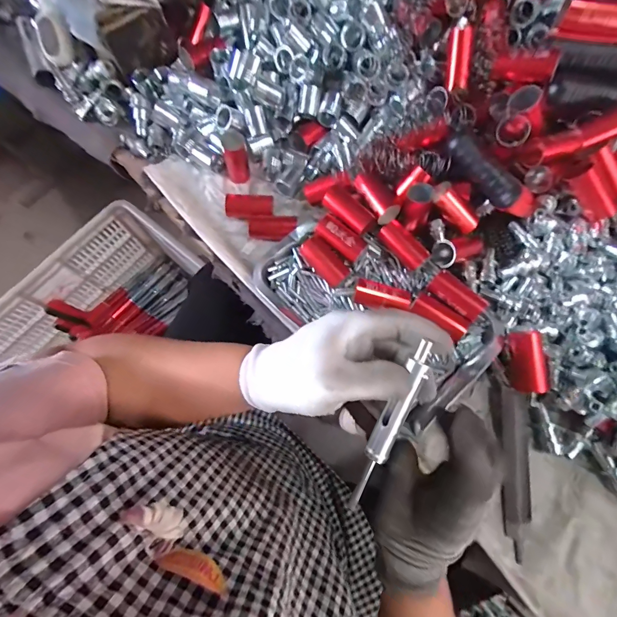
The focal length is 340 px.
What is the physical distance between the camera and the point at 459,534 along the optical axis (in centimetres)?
23.1

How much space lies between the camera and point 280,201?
0.463 metres

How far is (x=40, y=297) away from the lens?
83.2 cm

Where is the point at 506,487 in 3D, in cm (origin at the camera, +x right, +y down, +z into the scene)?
(20.3, 18.4, 34.8)

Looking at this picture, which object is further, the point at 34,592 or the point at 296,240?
the point at 296,240

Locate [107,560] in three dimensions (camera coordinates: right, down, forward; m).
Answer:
(-0.098, 0.123, 0.166)

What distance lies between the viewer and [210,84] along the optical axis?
0.462 m

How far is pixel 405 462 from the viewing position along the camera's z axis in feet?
0.868

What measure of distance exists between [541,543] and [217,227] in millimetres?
499

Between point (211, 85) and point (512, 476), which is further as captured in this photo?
point (211, 85)

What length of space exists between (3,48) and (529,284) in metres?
0.847

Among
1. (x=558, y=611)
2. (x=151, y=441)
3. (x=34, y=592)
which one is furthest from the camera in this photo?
(x=558, y=611)

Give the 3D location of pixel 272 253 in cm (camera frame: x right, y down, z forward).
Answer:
(-4.3, -6.5, 40.5)

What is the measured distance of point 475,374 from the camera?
14.02 inches

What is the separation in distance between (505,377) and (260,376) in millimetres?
282

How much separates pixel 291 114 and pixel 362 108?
9.6 centimetres

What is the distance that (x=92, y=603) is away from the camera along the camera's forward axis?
151 millimetres

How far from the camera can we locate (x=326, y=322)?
9.74 inches

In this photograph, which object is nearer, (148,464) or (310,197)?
(148,464)

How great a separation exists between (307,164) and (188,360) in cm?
30.3

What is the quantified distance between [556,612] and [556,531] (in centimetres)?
6.7

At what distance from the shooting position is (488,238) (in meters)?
0.428

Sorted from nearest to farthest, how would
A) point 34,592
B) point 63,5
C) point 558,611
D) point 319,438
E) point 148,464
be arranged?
point 34,592 → point 148,464 → point 558,611 → point 63,5 → point 319,438
